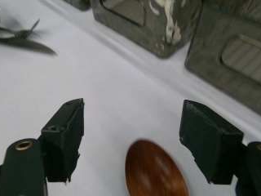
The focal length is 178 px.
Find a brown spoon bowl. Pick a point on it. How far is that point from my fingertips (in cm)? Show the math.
Where the fingertips would meet: at (128, 108), depth: about 11.2 cm
Brown spoon bowl: at (154, 171), depth: about 13.6 cm
Ahead = object depth - fingertip depth = 13.6 - 11.2 = 2.4 cm
Right of the fingertips: about 2.2 cm
Down from the fingertips: about 5.0 cm
Distance = sqrt(ahead^2 + right^2 + down^2) = sqrt(2.4^2 + 2.2^2 + 5.0^2) = 6.0 cm
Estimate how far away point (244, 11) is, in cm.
23.7
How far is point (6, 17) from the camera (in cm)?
33.1
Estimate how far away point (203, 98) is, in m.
0.181
